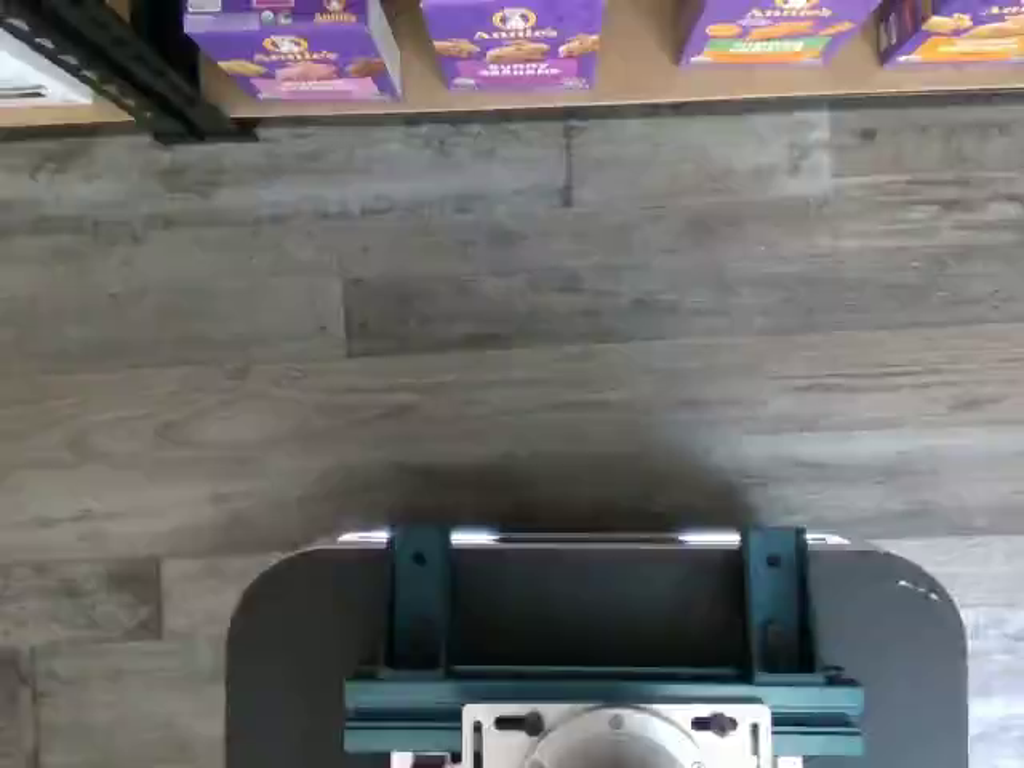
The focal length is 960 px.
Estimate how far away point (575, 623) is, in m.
0.636
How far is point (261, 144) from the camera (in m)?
0.998
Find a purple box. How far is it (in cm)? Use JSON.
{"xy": [496, 47], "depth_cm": 80.4}
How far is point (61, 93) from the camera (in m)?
0.903
